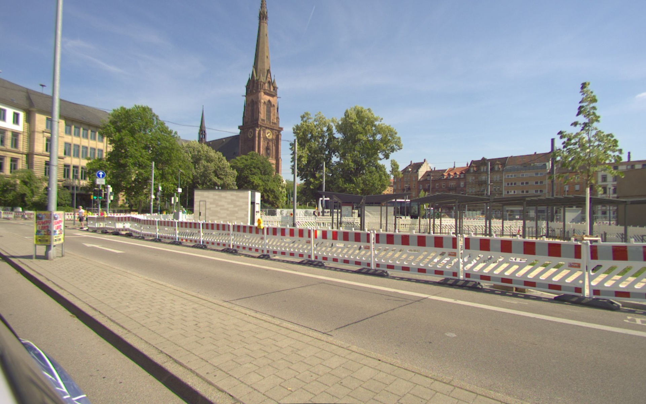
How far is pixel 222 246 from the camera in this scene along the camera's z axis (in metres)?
13.4

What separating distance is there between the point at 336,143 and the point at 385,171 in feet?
36.2

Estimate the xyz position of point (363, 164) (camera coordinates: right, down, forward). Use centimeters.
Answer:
(770, -593, 5683)

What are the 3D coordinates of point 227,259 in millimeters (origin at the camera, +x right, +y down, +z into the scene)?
(-2948, 1861, 10983)

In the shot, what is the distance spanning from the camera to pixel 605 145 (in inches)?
437

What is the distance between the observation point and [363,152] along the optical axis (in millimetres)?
58349

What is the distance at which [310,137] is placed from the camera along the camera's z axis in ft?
224

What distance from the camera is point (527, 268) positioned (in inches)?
385

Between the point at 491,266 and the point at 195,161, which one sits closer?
the point at 491,266

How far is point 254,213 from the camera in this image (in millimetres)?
22910

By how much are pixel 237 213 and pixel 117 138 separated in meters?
48.9

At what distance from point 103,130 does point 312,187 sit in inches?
1625

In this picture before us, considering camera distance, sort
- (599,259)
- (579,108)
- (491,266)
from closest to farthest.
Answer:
1. (599,259)
2. (491,266)
3. (579,108)

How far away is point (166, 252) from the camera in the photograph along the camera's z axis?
496 inches

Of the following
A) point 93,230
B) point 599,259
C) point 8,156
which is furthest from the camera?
point 8,156

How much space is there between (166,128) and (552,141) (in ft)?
204

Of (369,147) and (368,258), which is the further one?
(369,147)

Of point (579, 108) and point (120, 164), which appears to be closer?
point (579, 108)

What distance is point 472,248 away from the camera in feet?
23.5

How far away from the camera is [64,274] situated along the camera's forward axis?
273 inches

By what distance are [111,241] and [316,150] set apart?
155 ft

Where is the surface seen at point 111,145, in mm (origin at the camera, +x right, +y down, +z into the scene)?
(-40695, -10607, 66316)

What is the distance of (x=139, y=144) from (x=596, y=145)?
6645 centimetres
